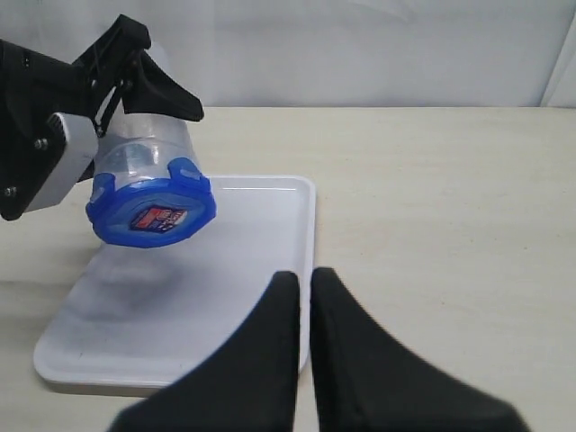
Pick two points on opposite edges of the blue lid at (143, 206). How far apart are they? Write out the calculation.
Actual span: about 7.9 cm
Edge pixels: (88, 218), (212, 193)
Span in the image = sqrt((212 - 88)^2 + (218 - 193)^2) = 126 px
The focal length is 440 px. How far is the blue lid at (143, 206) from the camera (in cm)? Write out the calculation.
Distance from the camera = focal length * actual span / span in the image = 440 * 7.9 / 126 = 27.6 cm
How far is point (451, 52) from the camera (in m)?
0.636
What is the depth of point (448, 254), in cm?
41.1
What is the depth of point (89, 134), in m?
0.261
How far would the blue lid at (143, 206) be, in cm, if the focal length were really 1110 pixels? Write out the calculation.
Distance from the camera = focal length * actual span / span in the image = 1110 * 7.9 / 126 = 69.6 cm
